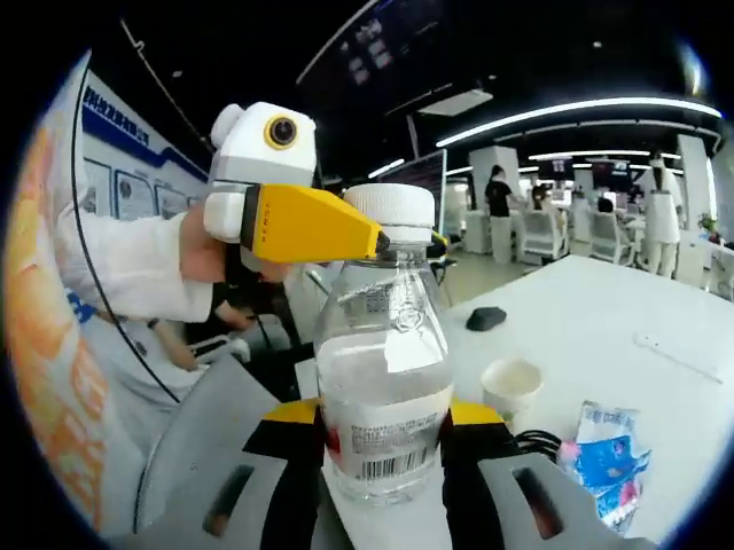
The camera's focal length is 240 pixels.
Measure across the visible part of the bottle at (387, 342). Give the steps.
Actual size ≈ 4.5 cm
Edges: (316, 350), (444, 337)
Size in the image = √((444 - 316)² + (350 - 337)²) = 129 px
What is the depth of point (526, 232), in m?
2.39
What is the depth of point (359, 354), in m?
0.07
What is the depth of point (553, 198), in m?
2.60
